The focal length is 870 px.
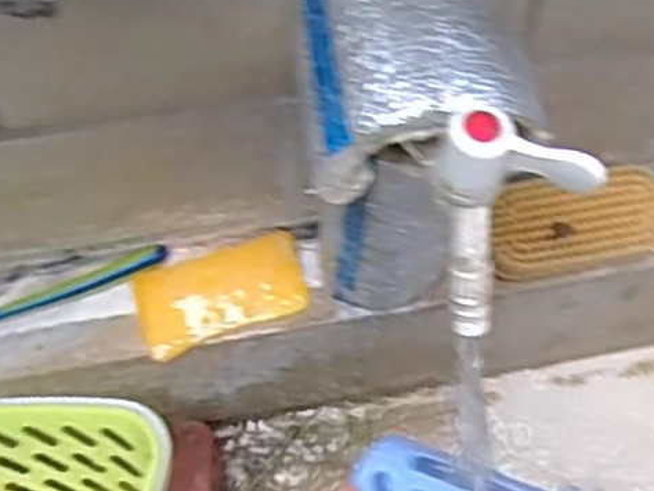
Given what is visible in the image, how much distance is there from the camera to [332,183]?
352mm

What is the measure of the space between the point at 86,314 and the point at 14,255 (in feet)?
0.190

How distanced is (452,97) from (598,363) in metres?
0.487

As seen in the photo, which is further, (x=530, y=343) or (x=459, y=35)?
(x=530, y=343)

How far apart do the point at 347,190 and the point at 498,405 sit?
41.6 centimetres

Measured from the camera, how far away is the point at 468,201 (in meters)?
0.331

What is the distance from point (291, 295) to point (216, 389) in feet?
0.381

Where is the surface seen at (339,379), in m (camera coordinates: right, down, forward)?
(0.012, 0.110, 0.736)

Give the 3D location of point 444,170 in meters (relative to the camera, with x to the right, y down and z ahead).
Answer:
(0.044, -0.028, 0.325)

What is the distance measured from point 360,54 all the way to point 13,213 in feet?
0.921

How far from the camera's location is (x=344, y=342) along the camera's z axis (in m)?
0.598

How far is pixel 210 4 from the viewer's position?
386 mm

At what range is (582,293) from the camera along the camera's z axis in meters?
0.589

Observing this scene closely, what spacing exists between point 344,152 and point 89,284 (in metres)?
0.299

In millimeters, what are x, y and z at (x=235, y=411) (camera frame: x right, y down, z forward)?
(-70, 130, 713)

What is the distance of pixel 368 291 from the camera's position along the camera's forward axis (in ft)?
1.797

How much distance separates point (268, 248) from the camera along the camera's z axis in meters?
0.578

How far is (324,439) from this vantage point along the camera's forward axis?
0.727 meters

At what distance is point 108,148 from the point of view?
485mm
